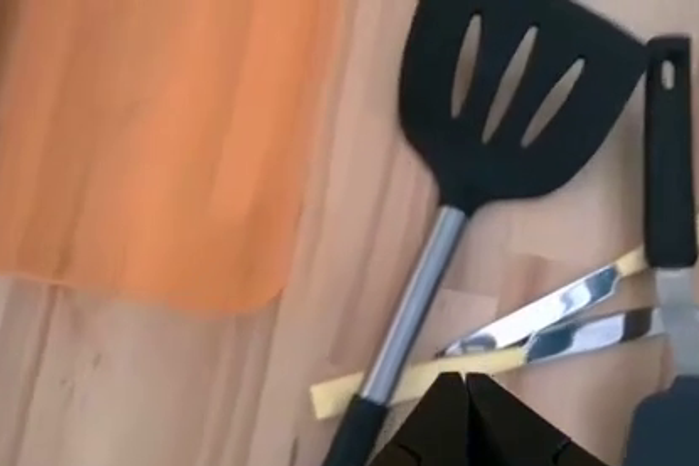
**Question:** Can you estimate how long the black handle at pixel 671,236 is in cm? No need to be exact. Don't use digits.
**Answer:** twelve centimetres

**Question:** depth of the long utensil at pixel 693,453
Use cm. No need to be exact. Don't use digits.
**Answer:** twenty-six centimetres

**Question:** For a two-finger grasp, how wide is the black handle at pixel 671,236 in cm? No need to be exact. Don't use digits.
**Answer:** two centimetres

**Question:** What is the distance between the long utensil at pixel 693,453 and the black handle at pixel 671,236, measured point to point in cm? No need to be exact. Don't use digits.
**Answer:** eleven centimetres

